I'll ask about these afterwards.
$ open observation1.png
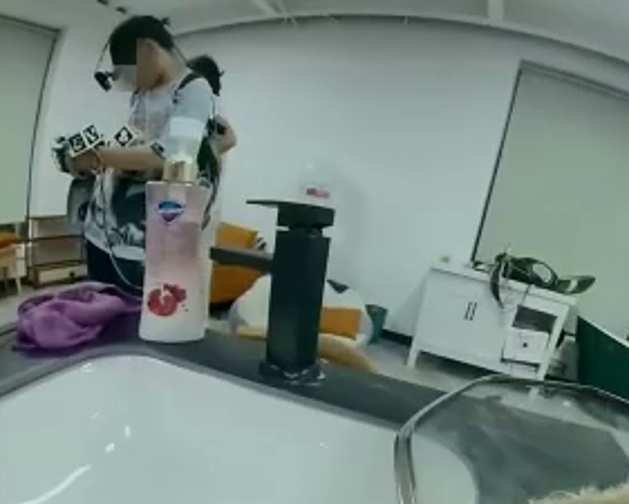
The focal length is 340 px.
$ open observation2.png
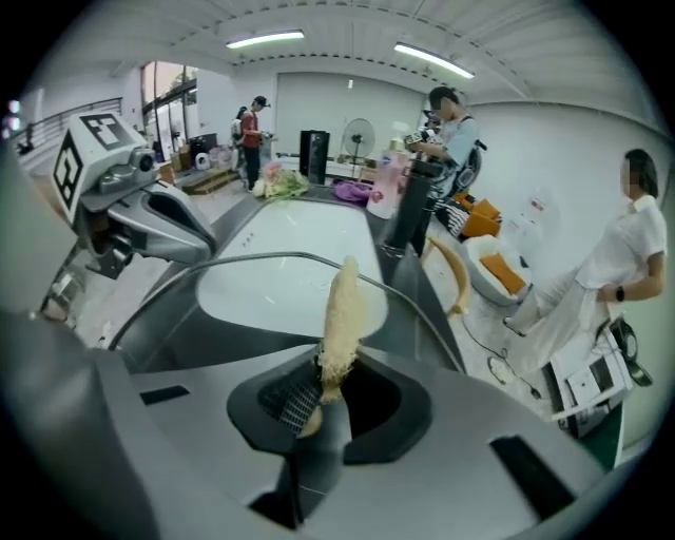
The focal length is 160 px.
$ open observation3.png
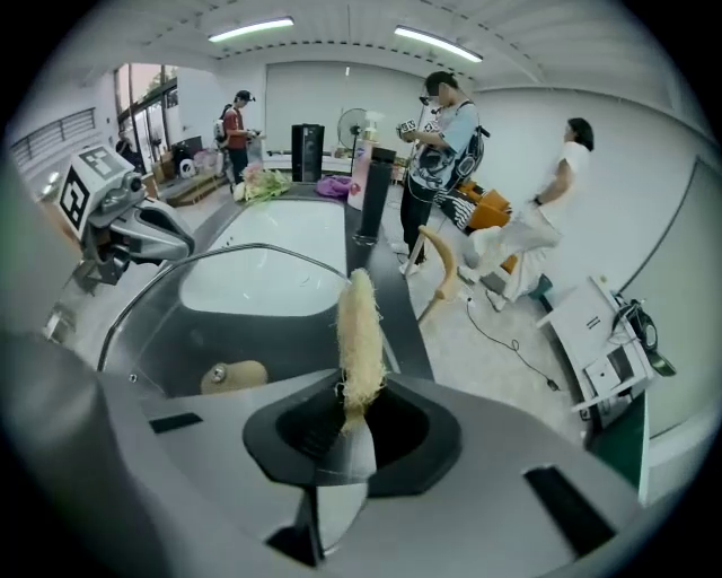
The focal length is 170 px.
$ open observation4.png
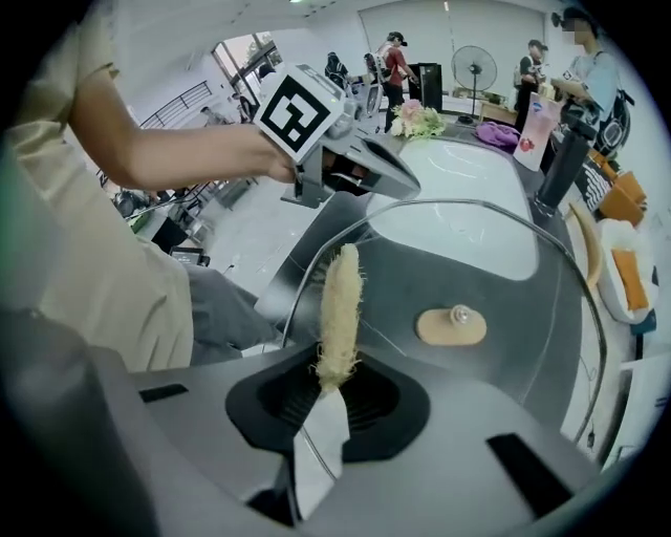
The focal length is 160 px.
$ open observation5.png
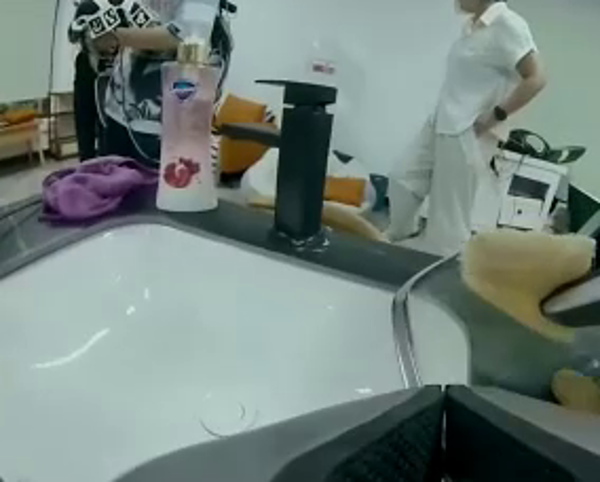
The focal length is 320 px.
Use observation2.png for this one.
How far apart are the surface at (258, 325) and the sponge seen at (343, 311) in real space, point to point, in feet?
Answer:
0.4 ft
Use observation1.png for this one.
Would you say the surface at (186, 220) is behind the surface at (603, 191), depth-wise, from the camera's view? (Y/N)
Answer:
N
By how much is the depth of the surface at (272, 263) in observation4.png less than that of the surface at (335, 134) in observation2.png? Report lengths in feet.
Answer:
6.5 ft
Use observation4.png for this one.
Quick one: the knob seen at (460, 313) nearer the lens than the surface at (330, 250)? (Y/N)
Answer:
Y
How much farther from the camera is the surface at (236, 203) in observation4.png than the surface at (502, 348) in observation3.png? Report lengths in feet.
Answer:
3.6 ft
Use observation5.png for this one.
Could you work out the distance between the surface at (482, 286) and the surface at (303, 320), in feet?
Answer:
0.5 ft
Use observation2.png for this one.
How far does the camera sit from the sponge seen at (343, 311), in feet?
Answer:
0.3 ft
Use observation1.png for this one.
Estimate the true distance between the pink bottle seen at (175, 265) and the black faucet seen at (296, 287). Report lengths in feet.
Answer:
0.5 ft
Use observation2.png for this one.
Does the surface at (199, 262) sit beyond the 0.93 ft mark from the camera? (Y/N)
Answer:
N
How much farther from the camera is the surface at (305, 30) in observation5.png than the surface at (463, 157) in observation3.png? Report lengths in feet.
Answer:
6.2 ft
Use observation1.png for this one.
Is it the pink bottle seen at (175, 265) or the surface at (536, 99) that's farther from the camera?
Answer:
the surface at (536, 99)
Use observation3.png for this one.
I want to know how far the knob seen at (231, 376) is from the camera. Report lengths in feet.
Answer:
0.4 ft
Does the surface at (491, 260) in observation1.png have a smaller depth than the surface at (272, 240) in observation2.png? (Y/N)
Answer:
N
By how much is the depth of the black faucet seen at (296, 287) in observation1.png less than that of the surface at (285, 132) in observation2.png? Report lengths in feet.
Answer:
9.9 ft
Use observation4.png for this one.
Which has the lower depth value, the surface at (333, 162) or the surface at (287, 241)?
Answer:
the surface at (333, 162)
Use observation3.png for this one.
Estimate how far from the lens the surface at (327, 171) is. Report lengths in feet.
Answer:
12.2 ft
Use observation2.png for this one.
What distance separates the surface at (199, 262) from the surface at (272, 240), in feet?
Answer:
0.7 ft
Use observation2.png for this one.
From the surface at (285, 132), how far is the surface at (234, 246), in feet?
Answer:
15.8 ft
